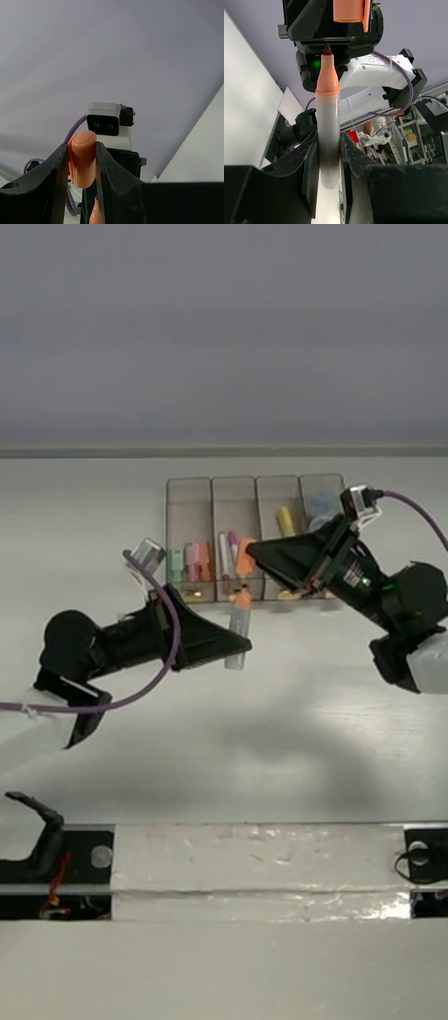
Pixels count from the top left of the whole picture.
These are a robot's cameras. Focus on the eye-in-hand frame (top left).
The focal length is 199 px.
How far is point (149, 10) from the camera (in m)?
0.598
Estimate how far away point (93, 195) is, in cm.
21.7
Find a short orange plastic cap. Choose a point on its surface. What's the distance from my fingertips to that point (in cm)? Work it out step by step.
Where the fingertips would meet: pixel (82, 147), depth ≈ 14.9 cm
Short orange plastic cap: pixel (82, 159), depth ≈ 13.9 cm
Ahead = object depth - fingertip depth = 13.9 - 14.9 = -1.0 cm
Right of the fingertips ≈ 0.1 cm
Down from the fingertips ≈ 0.7 cm
Distance = √(ahead² + right² + down²) = √((-1.0)² + 0.1² + 0.7²) = 1.2 cm
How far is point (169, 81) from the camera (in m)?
0.648
